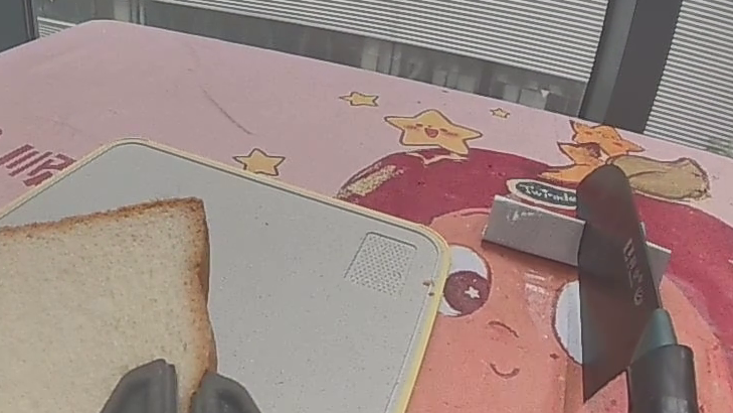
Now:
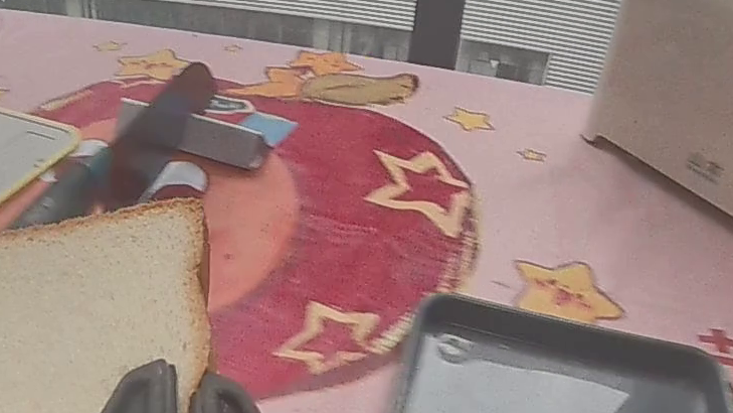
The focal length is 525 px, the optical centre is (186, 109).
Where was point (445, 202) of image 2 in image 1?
out of view
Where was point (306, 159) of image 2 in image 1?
[681, 273]
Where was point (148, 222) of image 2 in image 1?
moved
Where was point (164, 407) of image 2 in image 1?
on the gripper
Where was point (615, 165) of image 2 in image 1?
out of view
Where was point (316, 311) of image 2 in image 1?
out of view
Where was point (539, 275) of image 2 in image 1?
out of view
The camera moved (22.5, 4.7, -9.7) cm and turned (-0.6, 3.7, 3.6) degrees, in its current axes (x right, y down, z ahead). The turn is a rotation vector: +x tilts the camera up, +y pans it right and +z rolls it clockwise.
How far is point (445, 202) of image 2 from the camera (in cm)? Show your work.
Same point in image 1: out of view, so can't triangulate
Depth by eye ≈ 31.5 cm
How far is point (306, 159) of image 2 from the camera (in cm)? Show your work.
Same point in image 1: (681, 273)
Lens distortion: too large to triangulate
Depth by eye ≈ 37.2 cm
